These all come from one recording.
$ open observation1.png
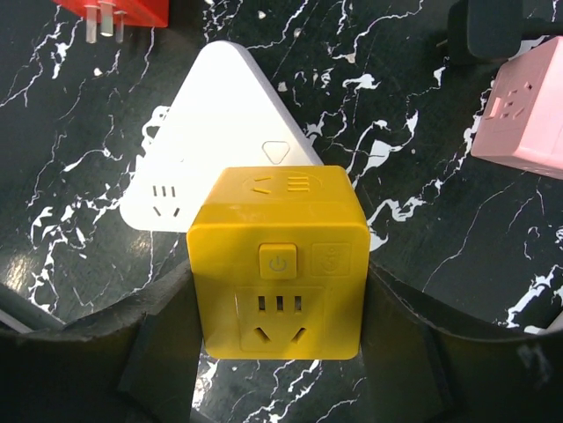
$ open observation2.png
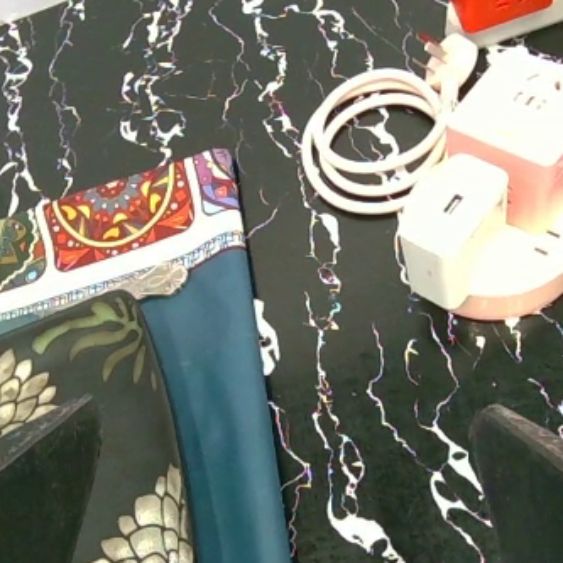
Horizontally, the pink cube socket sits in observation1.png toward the right.
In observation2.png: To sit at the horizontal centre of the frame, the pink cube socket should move left.
